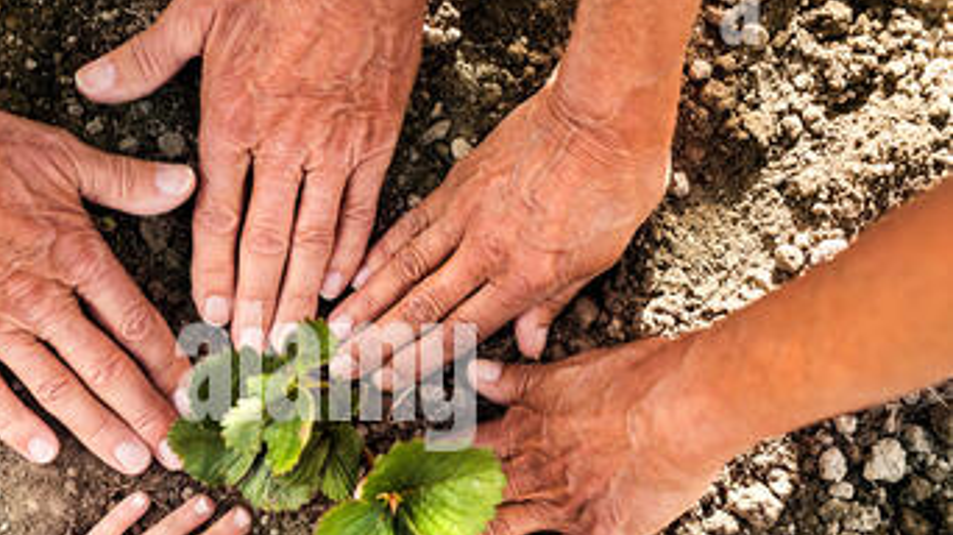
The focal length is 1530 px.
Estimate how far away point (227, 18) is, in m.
0.702
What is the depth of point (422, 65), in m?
0.745
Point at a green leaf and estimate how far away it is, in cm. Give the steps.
Pixel: (438, 491)
Edges: (369, 477), (497, 502)
Size in the image = sqrt((497 - 369)^2 + (502 - 477)^2) = 130 px
Actual size ≈ 5.3 cm
Depth = focal length * actual size / size in the image = 1530 * 5.3 / 130 = 62.4 cm
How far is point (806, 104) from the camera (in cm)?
73.6
